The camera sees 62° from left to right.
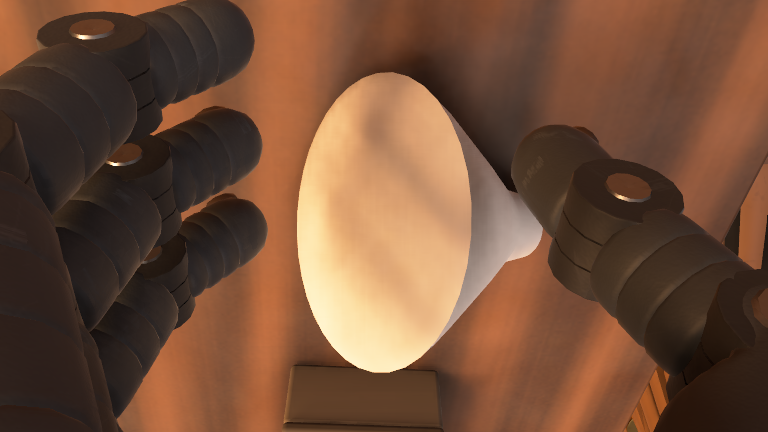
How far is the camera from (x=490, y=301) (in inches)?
9.27

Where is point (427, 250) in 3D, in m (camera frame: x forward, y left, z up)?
(0.145, -0.010, -0.008)

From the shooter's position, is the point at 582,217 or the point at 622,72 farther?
the point at 622,72

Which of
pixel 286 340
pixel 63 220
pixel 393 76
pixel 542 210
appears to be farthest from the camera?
pixel 286 340

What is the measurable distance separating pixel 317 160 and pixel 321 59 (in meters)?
0.029

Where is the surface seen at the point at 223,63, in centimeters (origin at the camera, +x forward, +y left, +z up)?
(11.2, 2.8, 2.7)

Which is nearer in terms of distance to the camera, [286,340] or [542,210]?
[542,210]

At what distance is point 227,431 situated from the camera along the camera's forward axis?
0.286 metres

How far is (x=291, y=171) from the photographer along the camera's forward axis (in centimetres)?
19.9

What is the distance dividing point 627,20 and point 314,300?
11.6 centimetres

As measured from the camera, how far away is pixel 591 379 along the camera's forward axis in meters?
0.264

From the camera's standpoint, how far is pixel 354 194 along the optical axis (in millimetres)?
170

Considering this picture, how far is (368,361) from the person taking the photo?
163 millimetres

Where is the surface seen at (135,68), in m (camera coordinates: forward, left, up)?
(0.098, 0.038, 0.023)

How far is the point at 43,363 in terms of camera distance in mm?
52

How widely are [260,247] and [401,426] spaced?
0.394ft

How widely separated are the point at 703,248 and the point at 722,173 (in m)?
0.118

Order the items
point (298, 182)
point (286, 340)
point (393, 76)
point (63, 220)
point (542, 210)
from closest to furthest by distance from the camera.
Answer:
1. point (63, 220)
2. point (542, 210)
3. point (393, 76)
4. point (298, 182)
5. point (286, 340)

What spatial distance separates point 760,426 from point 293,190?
15.3 cm

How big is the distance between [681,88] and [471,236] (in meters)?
0.090

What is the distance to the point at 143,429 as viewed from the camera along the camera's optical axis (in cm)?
28.5

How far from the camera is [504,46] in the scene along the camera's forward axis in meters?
0.174
